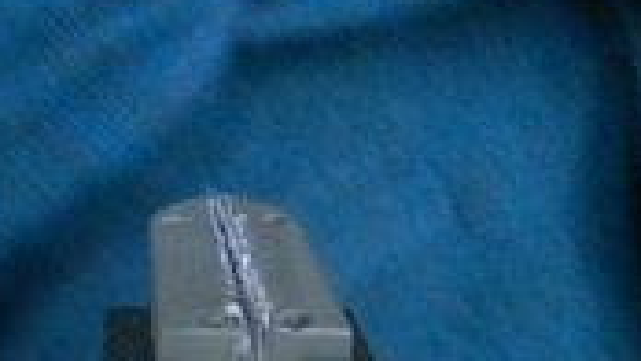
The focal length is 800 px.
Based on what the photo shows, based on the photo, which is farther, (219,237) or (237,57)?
(237,57)

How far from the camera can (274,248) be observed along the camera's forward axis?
93mm

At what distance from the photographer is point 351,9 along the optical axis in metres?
0.172

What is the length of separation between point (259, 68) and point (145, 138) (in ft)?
0.101

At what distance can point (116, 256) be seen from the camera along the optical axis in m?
0.146

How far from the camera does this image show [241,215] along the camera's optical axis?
0.330 ft

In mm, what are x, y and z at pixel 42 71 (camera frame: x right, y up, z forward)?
(-53, 21, 146)

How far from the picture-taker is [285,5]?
169mm

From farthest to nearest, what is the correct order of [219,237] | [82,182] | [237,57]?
[237,57], [82,182], [219,237]

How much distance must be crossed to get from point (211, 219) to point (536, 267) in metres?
0.091

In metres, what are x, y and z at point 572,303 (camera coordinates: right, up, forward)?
(0.048, -0.024, 0.170)

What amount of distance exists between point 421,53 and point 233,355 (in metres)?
0.114

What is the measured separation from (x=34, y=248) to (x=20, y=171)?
0.014 m

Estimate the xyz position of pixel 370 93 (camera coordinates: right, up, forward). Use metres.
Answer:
(0.009, 0.018, 0.174)

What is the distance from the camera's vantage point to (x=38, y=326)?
0.139 metres

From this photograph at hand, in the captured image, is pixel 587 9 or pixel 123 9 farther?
pixel 587 9

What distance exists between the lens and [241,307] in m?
0.081

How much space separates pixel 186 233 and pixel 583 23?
120 mm

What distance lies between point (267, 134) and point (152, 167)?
26 millimetres

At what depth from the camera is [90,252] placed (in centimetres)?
14.4

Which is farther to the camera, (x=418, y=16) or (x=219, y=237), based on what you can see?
(x=418, y=16)

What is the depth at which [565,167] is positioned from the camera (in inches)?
7.01

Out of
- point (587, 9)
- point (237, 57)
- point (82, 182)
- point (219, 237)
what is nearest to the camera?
point (219, 237)
